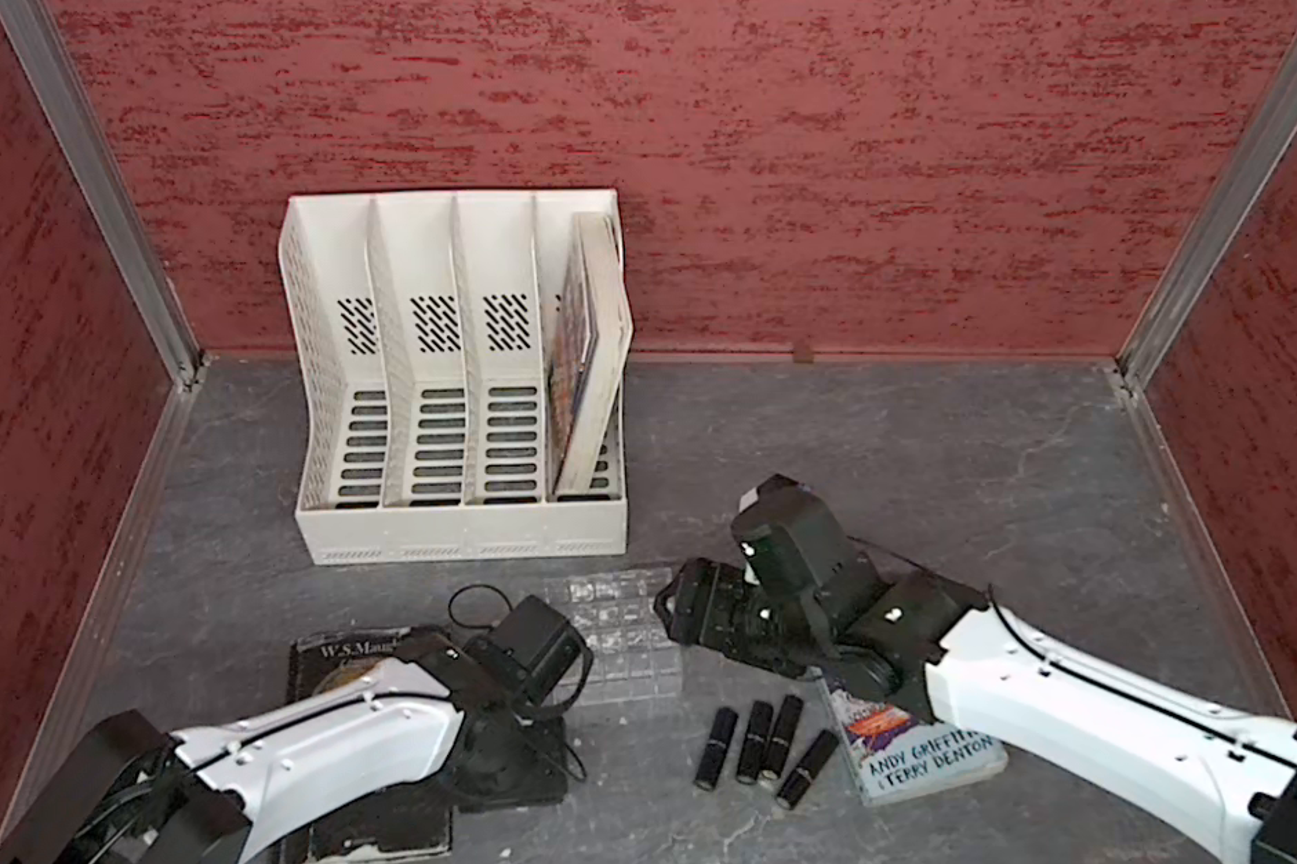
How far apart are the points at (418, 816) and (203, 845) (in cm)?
45.1
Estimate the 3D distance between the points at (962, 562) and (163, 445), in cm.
93.8
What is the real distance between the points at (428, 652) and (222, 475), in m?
0.58
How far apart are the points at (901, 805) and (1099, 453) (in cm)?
51.3
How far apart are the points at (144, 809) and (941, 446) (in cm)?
92.0
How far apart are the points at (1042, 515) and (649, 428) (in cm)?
44.7
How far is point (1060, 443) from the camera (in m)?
1.16
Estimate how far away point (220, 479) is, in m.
1.12
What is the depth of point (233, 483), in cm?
111.4
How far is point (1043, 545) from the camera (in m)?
1.07
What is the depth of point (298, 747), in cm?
51.9
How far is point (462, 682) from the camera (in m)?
0.64
